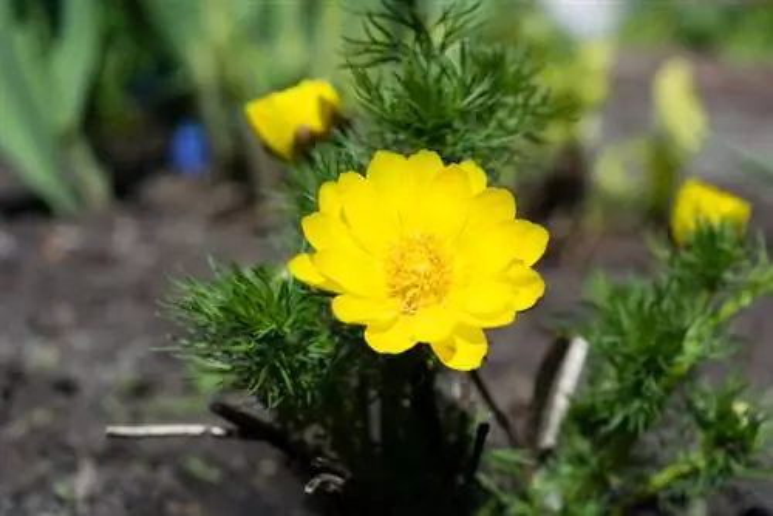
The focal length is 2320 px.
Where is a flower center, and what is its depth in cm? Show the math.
Pixel: (418, 272)
Endpoints: (418, 234), (418, 309)
Apparent size = 309 - 234 = 75 px
True size: about 1.7 cm
Distance = focal length * true size / apparent size = 2320 * 1.7 / 75 = 52.6 cm
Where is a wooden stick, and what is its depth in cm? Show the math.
Pixel: (167, 431)
Endpoints: (105, 431), (232, 431)
Apparent size = 232 - 105 = 127 px
True size: about 3.3 cm
Distance = focal length * true size / apparent size = 2320 * 3.3 / 127 = 60.3 cm
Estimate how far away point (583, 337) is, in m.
0.62
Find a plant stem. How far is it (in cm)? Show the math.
Pixel: (495, 410)
Endpoints: (470, 371), (518, 445)
Apparent size = sqrt((518 - 470)^2 + (445 - 371)^2) = 88 px
True size: about 2.3 cm
Distance = focal length * true size / apparent size = 2320 * 2.3 / 88 = 60.6 cm
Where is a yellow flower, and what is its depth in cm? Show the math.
Pixel: (422, 255)
Endpoints: (305, 218), (543, 292)
Apparent size = sqrt((543 - 305)^2 + (292 - 218)^2) = 249 px
True size: about 5.7 cm
Distance = focal length * true size / apparent size = 2320 * 5.7 / 249 = 53.1 cm
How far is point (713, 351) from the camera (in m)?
0.60
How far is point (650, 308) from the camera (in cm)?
59.9
